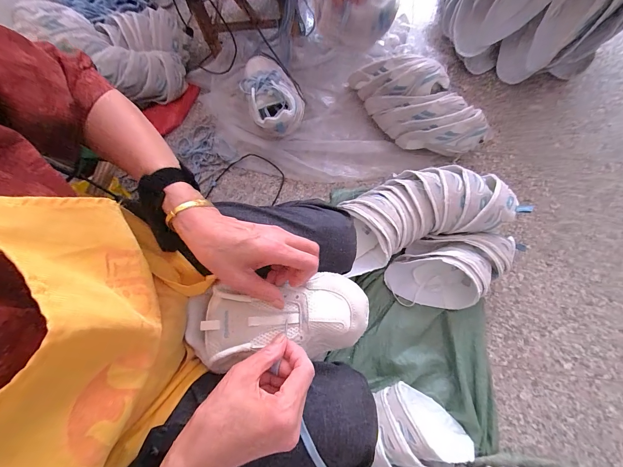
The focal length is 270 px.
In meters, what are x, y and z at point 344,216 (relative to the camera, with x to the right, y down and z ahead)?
(0.049, -0.025, 0.406)

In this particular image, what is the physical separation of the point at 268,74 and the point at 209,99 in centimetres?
29.2

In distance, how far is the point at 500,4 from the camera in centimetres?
78.0

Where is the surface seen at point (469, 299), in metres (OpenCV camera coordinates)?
(0.407, 0.171, 0.699)

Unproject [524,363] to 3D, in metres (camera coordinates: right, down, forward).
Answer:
(0.533, 0.324, 0.678)

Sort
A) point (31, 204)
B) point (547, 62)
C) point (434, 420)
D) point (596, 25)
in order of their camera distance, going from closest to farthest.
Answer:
point (31, 204), point (434, 420), point (596, 25), point (547, 62)

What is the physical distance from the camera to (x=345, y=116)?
2.925 feet

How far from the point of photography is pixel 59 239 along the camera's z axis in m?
0.214

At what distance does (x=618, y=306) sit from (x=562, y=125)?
55.5 cm

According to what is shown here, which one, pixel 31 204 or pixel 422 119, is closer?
pixel 31 204

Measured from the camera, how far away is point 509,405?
0.655 m

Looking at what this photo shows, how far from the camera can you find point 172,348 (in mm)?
306

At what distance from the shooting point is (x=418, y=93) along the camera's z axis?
0.740m

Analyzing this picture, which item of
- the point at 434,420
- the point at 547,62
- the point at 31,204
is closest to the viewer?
the point at 31,204

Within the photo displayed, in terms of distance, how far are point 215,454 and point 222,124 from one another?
874 millimetres

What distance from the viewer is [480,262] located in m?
0.639

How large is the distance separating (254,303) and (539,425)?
78.2cm

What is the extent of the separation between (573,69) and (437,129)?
606mm

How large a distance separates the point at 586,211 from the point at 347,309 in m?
0.894

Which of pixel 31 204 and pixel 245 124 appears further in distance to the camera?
pixel 245 124

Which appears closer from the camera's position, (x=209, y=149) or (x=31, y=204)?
(x=31, y=204)

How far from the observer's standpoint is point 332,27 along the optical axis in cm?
56.3

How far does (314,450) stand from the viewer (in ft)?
0.912
